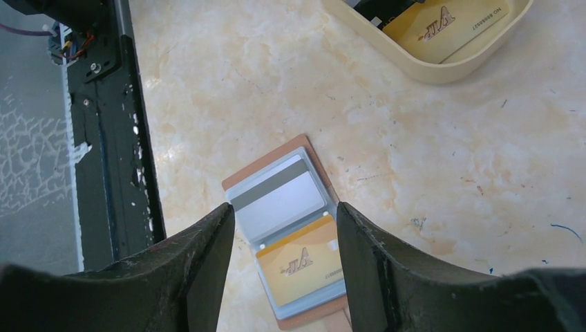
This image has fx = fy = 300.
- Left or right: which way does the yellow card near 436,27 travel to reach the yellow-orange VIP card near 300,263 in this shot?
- Left
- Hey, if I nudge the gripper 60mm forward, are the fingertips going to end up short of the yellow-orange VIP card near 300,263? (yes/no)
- No
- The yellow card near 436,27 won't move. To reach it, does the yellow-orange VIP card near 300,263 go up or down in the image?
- Up
